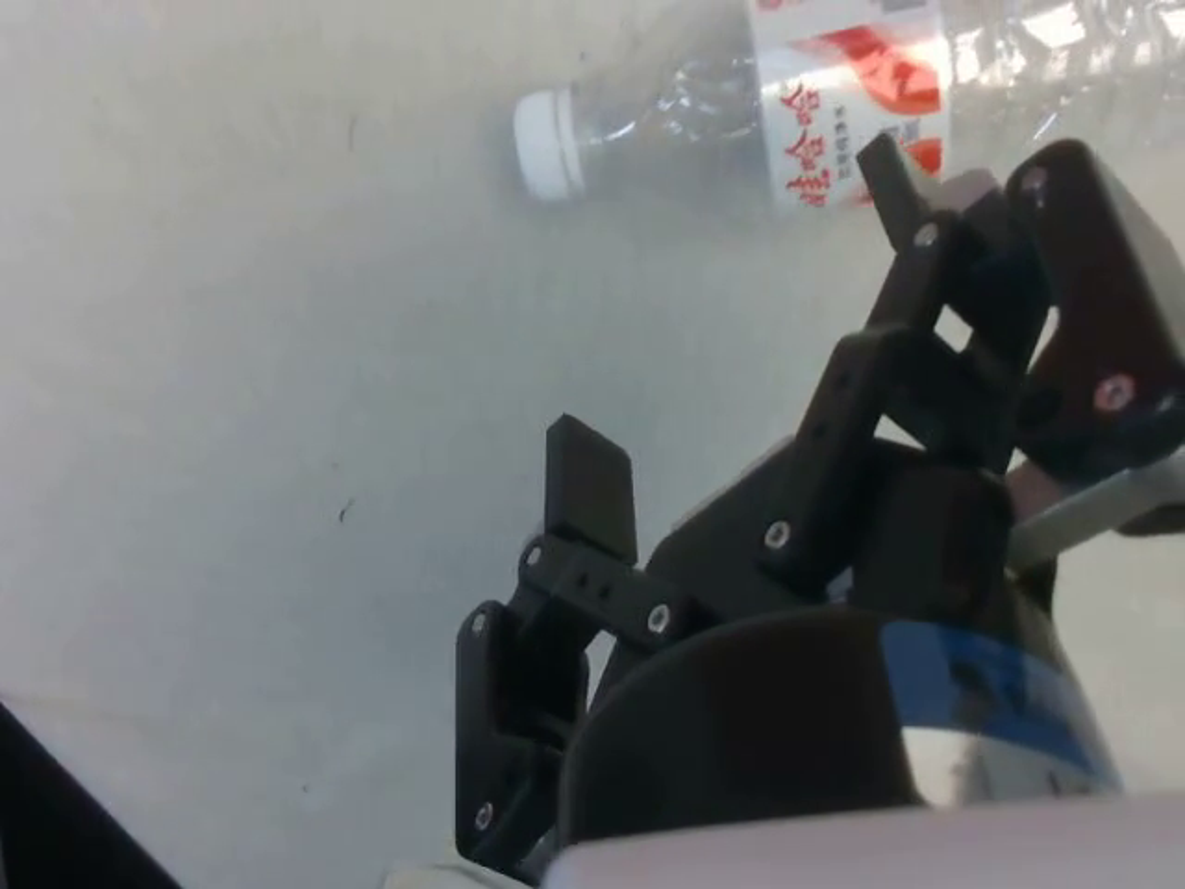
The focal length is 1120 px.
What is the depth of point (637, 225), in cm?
39.6
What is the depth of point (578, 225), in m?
0.397
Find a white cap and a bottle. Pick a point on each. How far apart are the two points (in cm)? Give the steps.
White cap: at (545, 128), depth ≈ 33.0 cm
Bottle: at (750, 100), depth ≈ 30.6 cm
Gap in the image plane ≈ 5.7 cm
Depth gap = 33.0 - 30.6 = 2.4 cm
Total distance = sqrt(gap in the image plane^2 + depth gap^2) = sqrt(5.7^2 + 2.4^2) = 6.2 cm
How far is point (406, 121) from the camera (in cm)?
37.4
